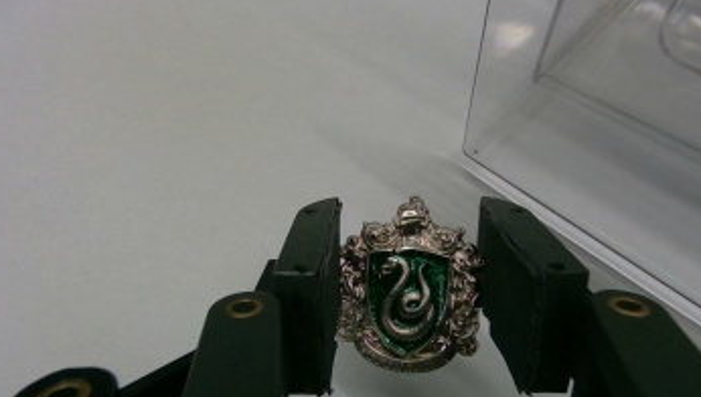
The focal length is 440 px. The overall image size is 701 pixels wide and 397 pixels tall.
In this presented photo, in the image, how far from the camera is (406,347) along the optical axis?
8.1 centimetres

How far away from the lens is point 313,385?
0.073 meters

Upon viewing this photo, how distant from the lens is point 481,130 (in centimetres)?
17.4

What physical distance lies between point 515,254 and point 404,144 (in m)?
0.102

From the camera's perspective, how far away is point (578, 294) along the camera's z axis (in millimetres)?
68

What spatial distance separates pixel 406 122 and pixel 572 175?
0.067m

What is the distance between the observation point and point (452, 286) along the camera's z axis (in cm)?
8.1

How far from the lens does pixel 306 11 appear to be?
8.90 inches

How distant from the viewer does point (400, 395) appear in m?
0.122

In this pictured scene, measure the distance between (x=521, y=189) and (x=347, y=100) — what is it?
81 mm

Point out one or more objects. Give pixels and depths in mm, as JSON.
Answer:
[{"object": "green snake enamel", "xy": [408, 290], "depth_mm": 81}]

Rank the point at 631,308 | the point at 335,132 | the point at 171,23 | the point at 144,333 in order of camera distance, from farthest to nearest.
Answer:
the point at 171,23
the point at 335,132
the point at 144,333
the point at 631,308

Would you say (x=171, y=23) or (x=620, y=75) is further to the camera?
(x=171, y=23)

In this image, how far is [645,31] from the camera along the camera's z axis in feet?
0.658

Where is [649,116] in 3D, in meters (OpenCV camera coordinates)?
(0.121, -0.033, 0.172)

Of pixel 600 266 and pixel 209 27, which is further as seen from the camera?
pixel 209 27

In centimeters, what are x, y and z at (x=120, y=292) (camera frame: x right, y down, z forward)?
(-7.5, 3.1, 14.6)
